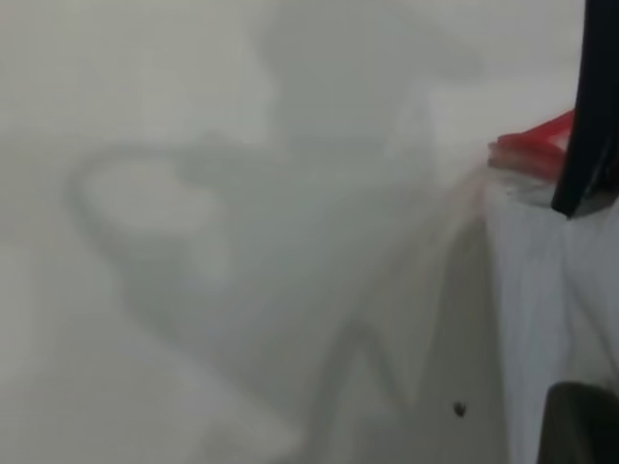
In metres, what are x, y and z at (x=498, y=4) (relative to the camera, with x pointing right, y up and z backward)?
(0.077, 0.094, -0.346)

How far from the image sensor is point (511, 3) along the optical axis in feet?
1.14

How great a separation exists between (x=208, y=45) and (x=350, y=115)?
58 millimetres

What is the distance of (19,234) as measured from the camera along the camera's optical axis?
0.26 metres

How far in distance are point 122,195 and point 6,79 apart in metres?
0.06

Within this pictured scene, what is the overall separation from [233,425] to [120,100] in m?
0.12

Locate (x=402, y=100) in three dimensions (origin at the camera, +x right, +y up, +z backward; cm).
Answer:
(3.5, 5.0, -31.6)

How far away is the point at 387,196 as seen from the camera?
0.29m

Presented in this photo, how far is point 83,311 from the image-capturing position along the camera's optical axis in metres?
0.25

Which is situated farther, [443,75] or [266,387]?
[443,75]

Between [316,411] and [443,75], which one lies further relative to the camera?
[443,75]

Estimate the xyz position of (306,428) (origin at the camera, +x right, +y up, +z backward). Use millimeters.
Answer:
(-1, -59, -249)

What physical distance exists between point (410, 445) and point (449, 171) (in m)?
0.10

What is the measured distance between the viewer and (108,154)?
0.913ft

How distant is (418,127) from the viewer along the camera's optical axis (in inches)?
12.26

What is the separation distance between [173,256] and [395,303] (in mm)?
75

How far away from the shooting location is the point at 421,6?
0.34 m

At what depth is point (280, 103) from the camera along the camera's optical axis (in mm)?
303

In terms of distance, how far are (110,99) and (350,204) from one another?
0.09 metres

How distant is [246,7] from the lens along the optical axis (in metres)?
0.32
